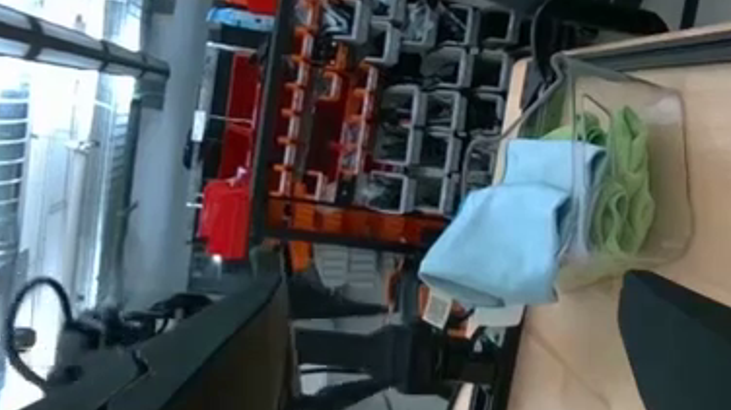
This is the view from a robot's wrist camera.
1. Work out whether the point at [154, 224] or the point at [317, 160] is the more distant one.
The point at [154, 224].
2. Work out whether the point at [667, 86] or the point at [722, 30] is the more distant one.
The point at [667, 86].
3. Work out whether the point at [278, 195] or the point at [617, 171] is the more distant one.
The point at [278, 195].
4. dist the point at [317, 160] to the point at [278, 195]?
0.21 meters.
